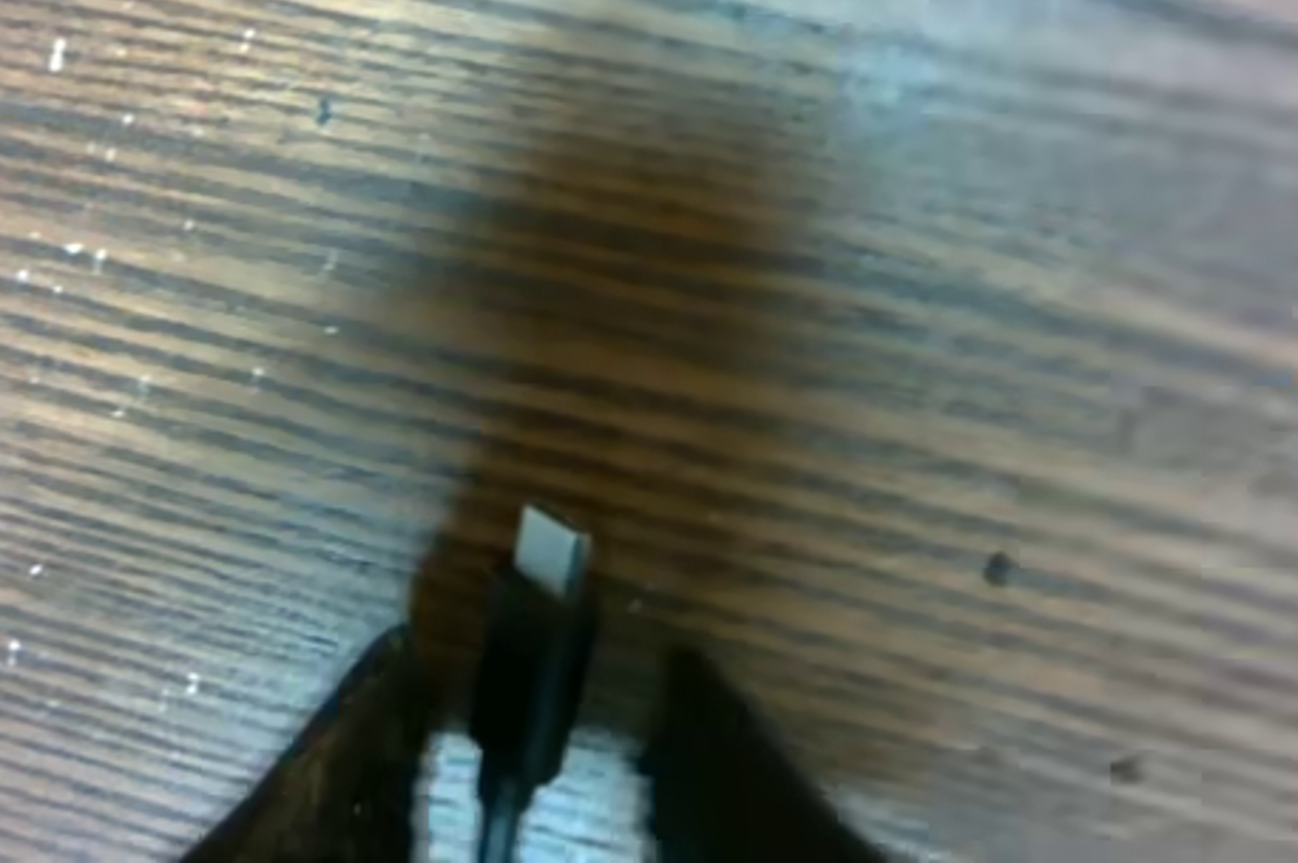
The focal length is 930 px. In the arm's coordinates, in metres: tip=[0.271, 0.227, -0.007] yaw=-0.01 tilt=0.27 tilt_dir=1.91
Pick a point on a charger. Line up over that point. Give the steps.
Charger: pixel (526, 668)
Going straight down, the gripper lands at: (557, 677)
Gap right in the picture ≈ -0.003 m
Gap up in the picture ≈ 0.001 m
Picture right, in the arm's axes = (cos(yaw), sin(yaw)) = (cos(-0.01), sin(-0.01)) = (1.000, -0.010)
Picture up, in the arm's axes = (-sin(yaw), cos(yaw)) = (0.010, 1.000)
Move = gap right × picture right + gap up × picture up = -0.003 × (1.000, -0.010) + 0.001 × (0.010, 1.000) = (-0.003, 0.001) m
Goal = tip + move = (0.271, 0.227) + (-0.003, 0.001) = (0.268, 0.228) m
Distance to move = √((-0.003)² + 0.001²) = 0.003 m
Already lined up (within 0.02 m)? 0.003 < 0.02, so yes
